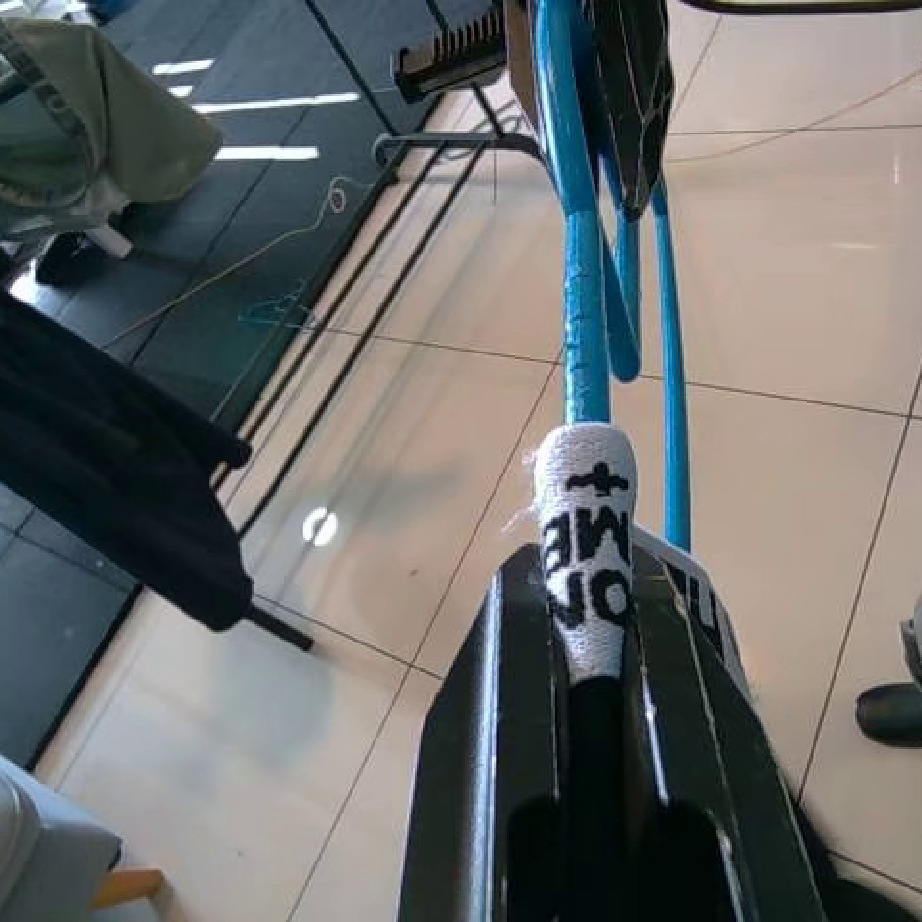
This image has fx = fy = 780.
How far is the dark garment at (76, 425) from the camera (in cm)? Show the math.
Actual size ≈ 18.9 cm
Opposite edges: (28, 499), (117, 364)
Size in pixels = √((117 − 28)² + (499 − 364)²) = 162 px
Distance from the camera = focal length × actual size ÷ size in pixels = 780 × 18.9 ÷ 162 = 91.0 cm
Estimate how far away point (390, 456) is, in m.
1.339
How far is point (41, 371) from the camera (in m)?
0.874
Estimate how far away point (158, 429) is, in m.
0.948
